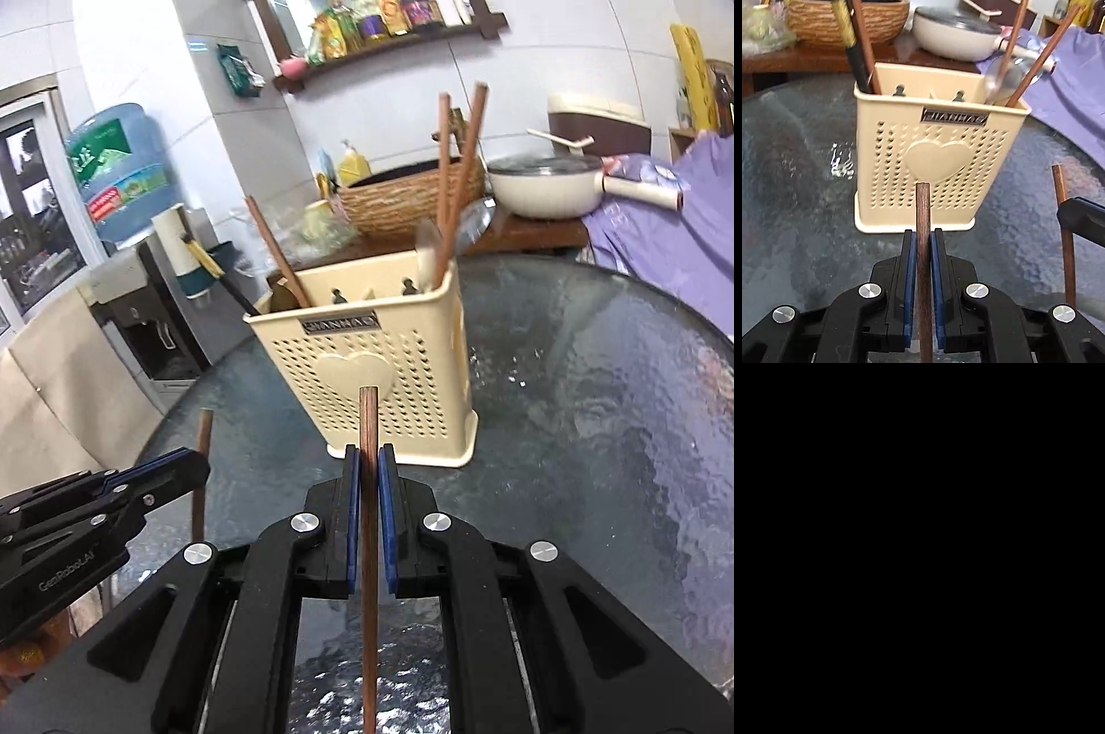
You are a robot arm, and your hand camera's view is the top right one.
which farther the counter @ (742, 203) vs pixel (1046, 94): pixel (1046, 94)
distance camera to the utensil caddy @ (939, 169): 24.0cm
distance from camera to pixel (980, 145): 23.2cm
